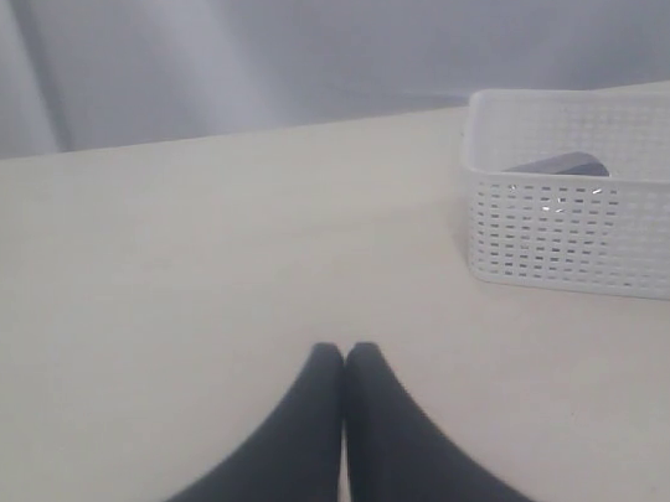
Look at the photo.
Estimate the distance between the camera and the spot at (616, 457). Use cm. Number only.
31.5
From the camera's point of view, is the spot at (303, 424) or the spot at (178, 487) farther away?
spot at (178, 487)
Say the depth of the spot at (320, 144). Use cm. Number only.
64.8
For this image, is the spot at (526, 50) less than 40 centimetres away from the camera? Reply YES or NO.
NO
How far off is the spot at (514, 321) from the spot at (303, 424) in cm? Number only.
34.1
I'd like the distance from the camera to the spot at (371, 99). Use cm. Number only.
71.1
